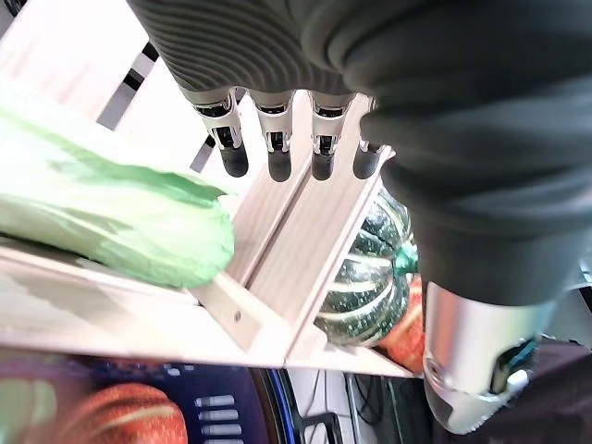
point <64, 22> observed depth - 186 millimeters
straight-line distance point <311, 316> to point <277, 67> - 182 millimeters
point <103, 43> range from camera - 201 millimeters
point <82, 52> vs point <521, 191> farther - point <82, 52>
point <277, 22>-point <311, 316> closer to camera - point <277, 22>
